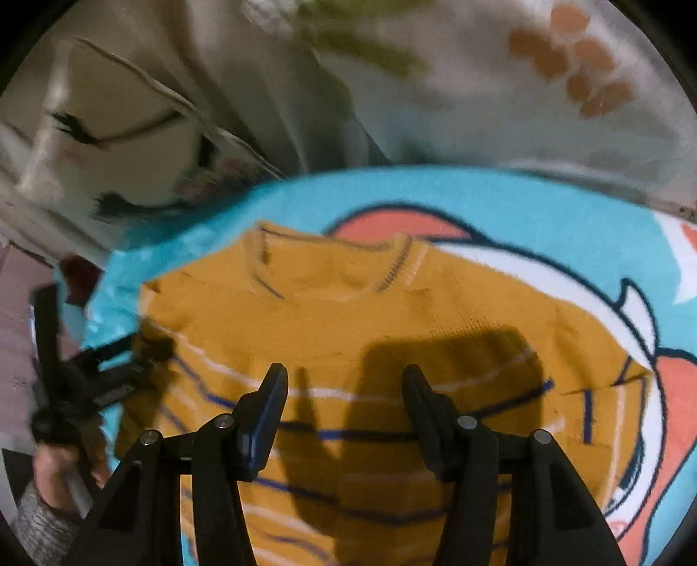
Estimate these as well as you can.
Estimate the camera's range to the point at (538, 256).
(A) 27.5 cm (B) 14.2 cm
B
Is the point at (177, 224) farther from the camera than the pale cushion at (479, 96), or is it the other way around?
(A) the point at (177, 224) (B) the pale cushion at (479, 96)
A
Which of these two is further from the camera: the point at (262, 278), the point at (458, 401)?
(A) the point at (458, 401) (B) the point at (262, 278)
B
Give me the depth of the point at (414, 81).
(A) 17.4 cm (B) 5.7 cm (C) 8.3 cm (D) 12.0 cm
D
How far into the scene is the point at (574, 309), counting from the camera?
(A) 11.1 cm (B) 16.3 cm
A
